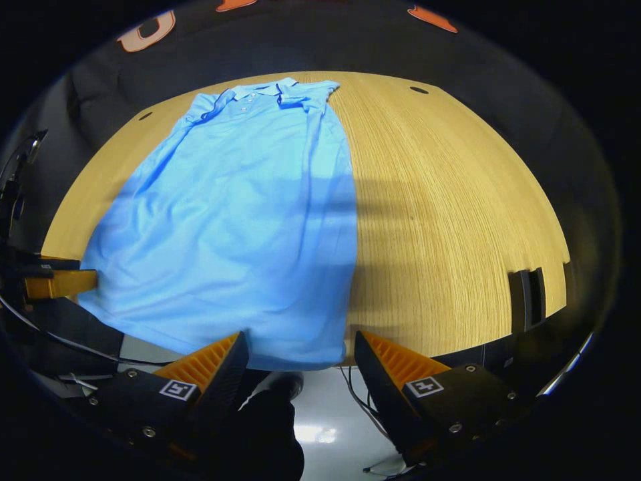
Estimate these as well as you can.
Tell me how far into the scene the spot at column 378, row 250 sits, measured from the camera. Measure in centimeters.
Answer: 17.1 centimeters.
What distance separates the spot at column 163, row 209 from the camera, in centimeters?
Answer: 18.2 centimeters.
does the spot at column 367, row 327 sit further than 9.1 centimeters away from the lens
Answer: Yes.
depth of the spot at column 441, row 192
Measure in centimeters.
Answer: 20.4 centimeters.
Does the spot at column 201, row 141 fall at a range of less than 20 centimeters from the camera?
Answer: No.
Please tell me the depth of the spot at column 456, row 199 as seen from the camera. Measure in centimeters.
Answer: 20.0 centimeters.
